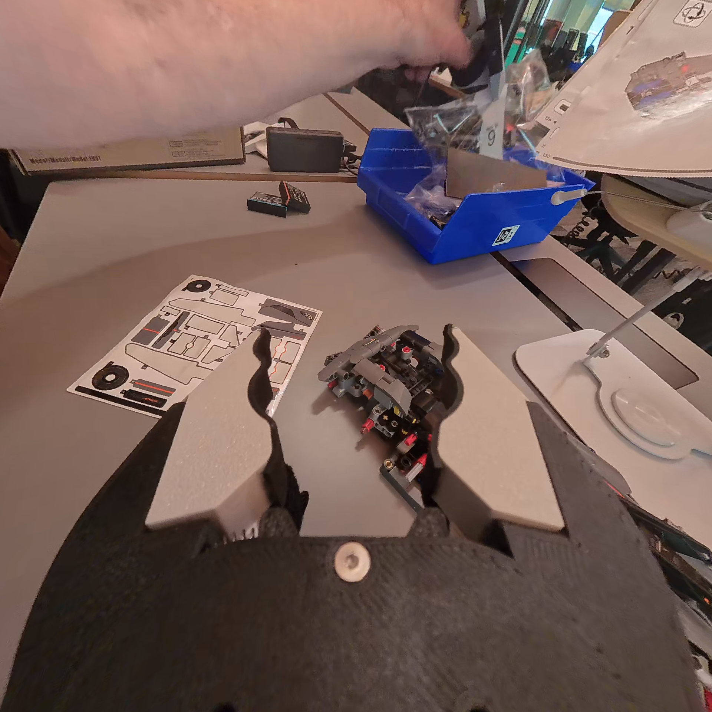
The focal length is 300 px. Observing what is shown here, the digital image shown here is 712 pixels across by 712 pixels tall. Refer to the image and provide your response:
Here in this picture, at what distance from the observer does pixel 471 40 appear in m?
0.34

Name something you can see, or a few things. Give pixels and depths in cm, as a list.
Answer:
- flat dark card (489,173): 43.2 cm
- bag (462,115): 42.0 cm
- blue bin (481,227): 40.0 cm
- table (346,246): 41.6 cm
- instruction booklet (635,96): 20.8 cm
- white stand (570,377): 32.0 cm

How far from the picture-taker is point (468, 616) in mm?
44

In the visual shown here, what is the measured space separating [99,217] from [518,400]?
0.49 metres

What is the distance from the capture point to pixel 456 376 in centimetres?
9.9

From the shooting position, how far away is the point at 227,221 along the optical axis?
405 mm

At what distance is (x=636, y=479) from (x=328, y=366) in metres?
0.28

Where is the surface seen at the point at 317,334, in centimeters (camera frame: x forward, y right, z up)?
(30.5, -3.9, 2.2)

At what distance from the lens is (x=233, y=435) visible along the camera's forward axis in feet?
0.25

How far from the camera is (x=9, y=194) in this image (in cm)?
63.0

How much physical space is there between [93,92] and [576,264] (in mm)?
623

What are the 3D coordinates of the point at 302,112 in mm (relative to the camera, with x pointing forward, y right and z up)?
(781, -141, 637)

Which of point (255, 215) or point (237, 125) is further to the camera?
point (255, 215)

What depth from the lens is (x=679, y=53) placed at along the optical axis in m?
0.20

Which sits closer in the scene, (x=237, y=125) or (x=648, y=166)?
(x=648, y=166)

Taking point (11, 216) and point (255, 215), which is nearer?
point (255, 215)

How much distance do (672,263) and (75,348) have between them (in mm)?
2613

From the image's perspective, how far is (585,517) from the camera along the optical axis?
2.35 inches
